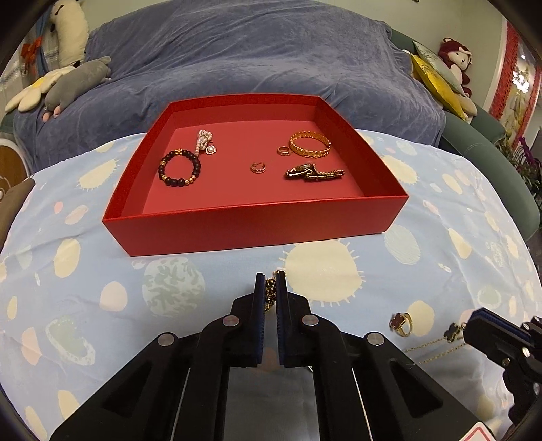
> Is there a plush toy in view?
Yes, there are plush toys in the background.
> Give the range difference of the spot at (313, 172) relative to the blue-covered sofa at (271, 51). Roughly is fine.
about -53 cm
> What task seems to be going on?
The gripper seems to be picking up jewelry from the table, likely to put it in the red box.
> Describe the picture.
A black gripper reaches over a table with a patterned cloth, where some jewelry lies near a red box holding more jewelry, with a covered sofa and plush toys behind.
